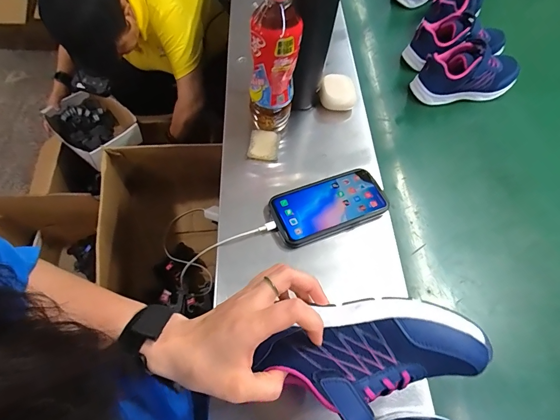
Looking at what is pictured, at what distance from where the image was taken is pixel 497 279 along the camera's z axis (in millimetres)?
473

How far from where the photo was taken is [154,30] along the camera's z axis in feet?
2.746

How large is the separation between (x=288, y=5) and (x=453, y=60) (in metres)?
0.380

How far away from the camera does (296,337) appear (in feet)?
0.948

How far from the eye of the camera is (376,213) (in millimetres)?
474

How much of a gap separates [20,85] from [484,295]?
189.7 centimetres

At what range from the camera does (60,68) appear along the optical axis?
103.6 centimetres

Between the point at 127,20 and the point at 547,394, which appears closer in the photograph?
the point at 547,394

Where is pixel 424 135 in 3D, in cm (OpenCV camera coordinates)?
(25.4, -13.1, 59.0)

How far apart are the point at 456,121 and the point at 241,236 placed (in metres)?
0.455

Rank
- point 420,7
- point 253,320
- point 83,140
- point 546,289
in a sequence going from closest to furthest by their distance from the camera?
1. point 253,320
2. point 546,289
3. point 420,7
4. point 83,140

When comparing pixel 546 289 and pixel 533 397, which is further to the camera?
pixel 546 289

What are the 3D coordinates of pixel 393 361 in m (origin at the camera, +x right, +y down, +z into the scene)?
(0.092, 0.122, 0.271)

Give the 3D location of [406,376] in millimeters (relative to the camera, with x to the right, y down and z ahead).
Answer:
(103, 136, 273)

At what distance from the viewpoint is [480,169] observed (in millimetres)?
567

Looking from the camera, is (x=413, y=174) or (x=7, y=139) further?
(x=7, y=139)

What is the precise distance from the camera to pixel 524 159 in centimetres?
58.0

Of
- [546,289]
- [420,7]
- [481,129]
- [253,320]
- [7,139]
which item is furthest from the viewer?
[7,139]

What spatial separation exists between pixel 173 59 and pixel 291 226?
2.194 ft

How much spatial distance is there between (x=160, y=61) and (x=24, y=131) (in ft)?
2.469

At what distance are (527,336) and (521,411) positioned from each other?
0.298 ft

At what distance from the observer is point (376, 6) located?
155.9cm

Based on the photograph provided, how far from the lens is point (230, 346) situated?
256 millimetres
